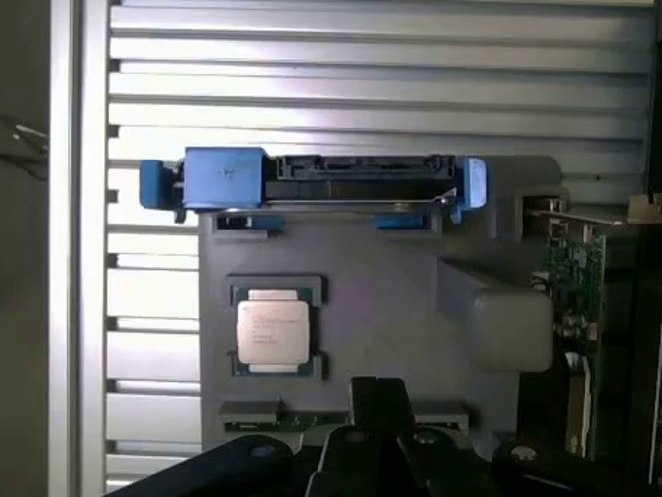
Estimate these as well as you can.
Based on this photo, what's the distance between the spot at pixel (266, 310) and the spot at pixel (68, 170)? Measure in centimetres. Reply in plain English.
Going straight from the spot at pixel (266, 310) to the spot at pixel (68, 170) covers 15.1 cm.
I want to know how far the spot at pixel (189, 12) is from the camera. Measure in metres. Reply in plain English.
In camera coordinates, the spot at pixel (189, 12) has a depth of 0.345 m.
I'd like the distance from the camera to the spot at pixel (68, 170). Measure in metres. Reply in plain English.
Looking through the camera, the spot at pixel (68, 170) is about 0.351 m away.
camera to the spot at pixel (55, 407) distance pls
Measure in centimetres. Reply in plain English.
The camera is separated from the spot at pixel (55, 407) by 36.0 cm.
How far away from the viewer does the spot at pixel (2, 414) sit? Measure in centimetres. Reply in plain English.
From the lens, the spot at pixel (2, 414) is about 121.4 cm away.
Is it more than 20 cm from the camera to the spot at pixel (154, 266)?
Yes.
